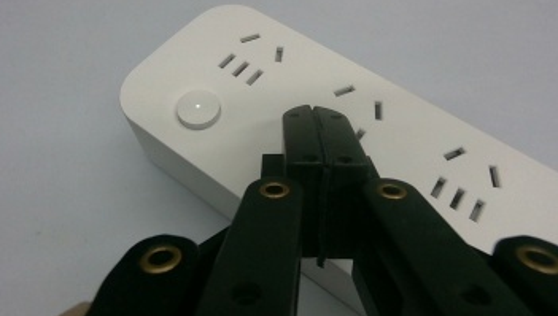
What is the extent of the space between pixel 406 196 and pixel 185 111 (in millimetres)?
73

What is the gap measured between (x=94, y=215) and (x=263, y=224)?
0.091 metres

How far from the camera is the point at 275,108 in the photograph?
0.115 meters

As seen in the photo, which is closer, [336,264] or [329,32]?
[336,264]

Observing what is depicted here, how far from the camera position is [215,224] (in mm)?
127

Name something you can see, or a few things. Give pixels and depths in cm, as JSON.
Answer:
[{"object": "white power strip", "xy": [393, 135], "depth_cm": 11.1}, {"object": "round switch button", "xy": [197, 108], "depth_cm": 11.2}]

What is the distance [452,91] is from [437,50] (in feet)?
0.087

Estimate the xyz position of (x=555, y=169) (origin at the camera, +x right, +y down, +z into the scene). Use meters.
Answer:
(0.116, 0.005, 0.141)

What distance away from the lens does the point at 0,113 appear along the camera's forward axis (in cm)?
14.7

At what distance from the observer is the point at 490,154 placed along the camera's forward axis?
108mm

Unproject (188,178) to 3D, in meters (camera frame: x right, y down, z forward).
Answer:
(-0.032, 0.007, 0.121)

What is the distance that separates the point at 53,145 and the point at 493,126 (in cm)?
18.8

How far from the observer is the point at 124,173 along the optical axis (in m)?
0.136

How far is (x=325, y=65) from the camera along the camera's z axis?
123 mm

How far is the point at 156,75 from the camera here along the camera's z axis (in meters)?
0.120

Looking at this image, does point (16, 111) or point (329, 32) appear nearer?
point (16, 111)

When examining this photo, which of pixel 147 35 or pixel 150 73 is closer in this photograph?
pixel 150 73

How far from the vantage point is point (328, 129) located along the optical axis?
3.61 inches
